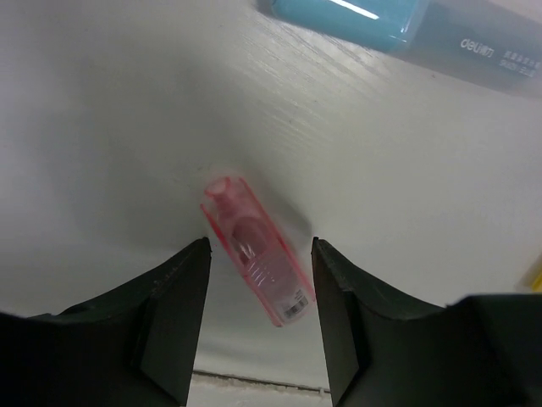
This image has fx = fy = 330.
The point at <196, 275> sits 12.8 centimeters from the camera.
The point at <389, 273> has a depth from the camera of 18.2 centimeters.
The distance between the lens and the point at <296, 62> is 11.6 centimeters.
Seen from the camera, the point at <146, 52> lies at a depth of 10.6 centimeters.
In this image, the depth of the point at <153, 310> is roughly 8.4 centimeters.
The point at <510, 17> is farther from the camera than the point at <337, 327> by 2.6 centimeters.
